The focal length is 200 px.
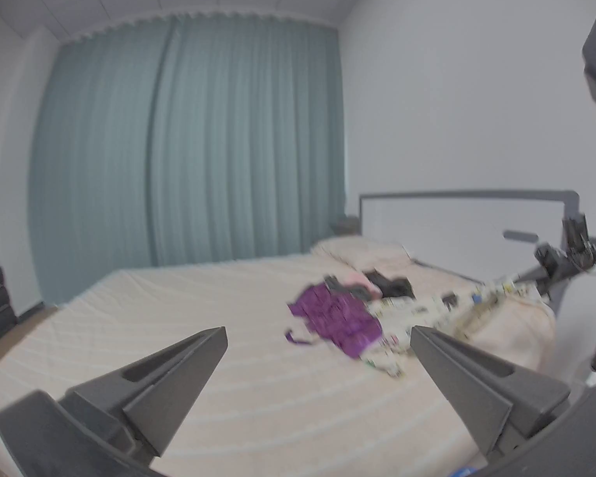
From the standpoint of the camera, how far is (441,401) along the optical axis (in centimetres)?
28.1

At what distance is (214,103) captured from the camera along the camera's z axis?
148.2 centimetres

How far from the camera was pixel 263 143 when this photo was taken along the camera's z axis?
1.65 metres

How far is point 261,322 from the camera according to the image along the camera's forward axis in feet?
2.21

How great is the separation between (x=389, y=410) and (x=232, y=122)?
1.96m

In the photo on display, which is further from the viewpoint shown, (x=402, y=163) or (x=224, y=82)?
(x=224, y=82)

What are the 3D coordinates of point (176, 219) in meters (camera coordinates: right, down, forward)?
(-0.999, -0.148, 1.534)

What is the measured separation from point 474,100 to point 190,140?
6.359 feet

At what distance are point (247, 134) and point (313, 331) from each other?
1620 millimetres

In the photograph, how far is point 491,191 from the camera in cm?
63.1

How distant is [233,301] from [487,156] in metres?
1.30

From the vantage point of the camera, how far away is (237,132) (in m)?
1.57

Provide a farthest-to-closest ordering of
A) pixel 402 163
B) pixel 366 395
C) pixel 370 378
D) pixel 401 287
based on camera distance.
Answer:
pixel 402 163
pixel 401 287
pixel 370 378
pixel 366 395

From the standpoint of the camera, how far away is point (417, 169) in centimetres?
106.6

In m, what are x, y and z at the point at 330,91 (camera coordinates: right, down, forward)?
(0.306, -1.501, 1.750)

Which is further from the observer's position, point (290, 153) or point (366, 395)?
point (290, 153)

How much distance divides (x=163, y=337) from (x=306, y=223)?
1516 mm

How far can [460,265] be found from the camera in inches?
32.27

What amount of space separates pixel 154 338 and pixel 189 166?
1.38 m

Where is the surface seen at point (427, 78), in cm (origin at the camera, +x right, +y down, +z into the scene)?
(74.9, -95.1, 84.1)

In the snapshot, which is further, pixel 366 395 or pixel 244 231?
pixel 244 231

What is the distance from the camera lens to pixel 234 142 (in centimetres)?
158.0

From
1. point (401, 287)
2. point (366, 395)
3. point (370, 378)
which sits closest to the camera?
point (366, 395)
